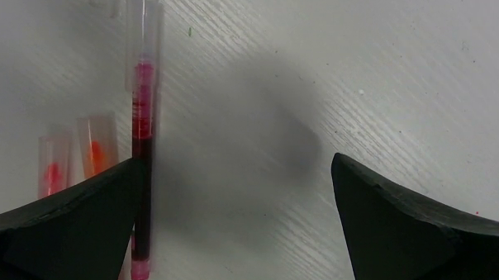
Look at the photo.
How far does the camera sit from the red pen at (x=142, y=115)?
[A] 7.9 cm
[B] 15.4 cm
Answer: B
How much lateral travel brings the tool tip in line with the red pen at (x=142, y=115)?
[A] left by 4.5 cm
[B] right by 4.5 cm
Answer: A
